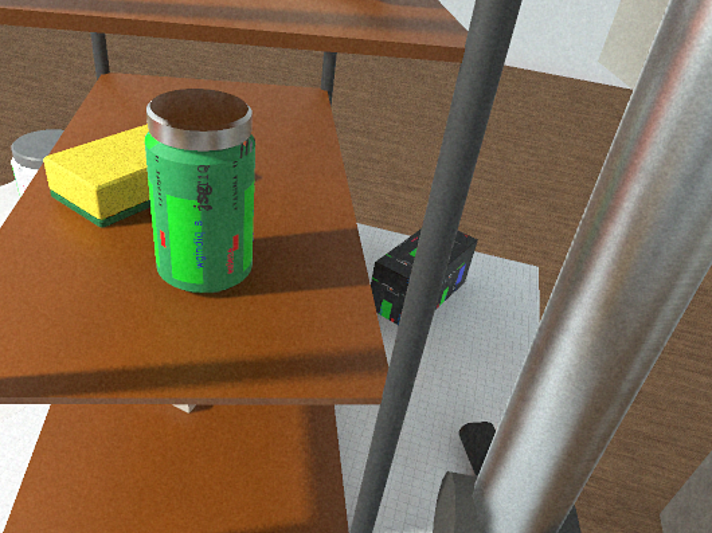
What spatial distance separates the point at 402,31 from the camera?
21.7 cm

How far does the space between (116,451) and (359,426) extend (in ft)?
0.70

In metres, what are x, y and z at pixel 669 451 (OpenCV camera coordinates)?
(0.900, 0.533, 1.700)

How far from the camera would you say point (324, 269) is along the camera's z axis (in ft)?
1.33

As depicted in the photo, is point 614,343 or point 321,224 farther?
point 321,224

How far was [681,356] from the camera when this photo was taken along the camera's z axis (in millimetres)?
2053

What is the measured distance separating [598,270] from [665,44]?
82 millimetres

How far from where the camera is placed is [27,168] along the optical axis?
2.144 feet

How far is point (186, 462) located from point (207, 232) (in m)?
0.24

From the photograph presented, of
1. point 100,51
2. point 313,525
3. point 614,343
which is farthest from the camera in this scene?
point 100,51

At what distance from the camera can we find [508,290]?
29.20 inches

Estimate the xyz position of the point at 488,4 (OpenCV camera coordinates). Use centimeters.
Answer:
(4.3, -8.6, 19.6)

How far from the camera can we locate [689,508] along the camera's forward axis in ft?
4.56

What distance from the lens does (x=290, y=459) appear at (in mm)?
493

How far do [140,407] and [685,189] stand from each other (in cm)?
46.3

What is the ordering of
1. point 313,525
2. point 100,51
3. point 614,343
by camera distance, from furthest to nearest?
point 100,51 > point 313,525 > point 614,343

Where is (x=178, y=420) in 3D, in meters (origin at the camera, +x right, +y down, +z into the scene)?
(-0.158, 0.137, 0.509)

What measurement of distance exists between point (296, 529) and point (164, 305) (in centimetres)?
21.3

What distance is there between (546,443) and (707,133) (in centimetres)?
15.3

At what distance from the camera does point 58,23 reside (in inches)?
7.36

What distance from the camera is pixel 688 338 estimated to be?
213.7 cm

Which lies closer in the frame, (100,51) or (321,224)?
(321,224)
